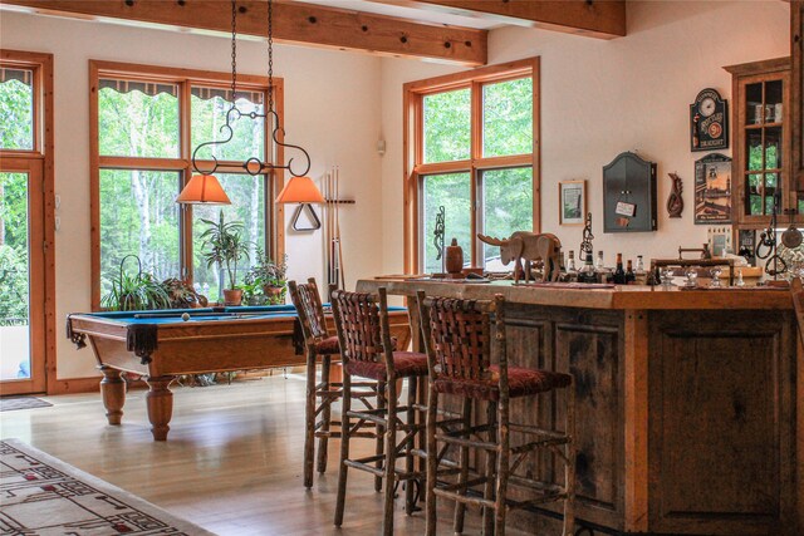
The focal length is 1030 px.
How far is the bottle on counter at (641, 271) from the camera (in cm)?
516.8
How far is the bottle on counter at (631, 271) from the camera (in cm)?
525.0
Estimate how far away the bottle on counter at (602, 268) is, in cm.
512.3
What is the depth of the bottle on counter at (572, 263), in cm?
509.0
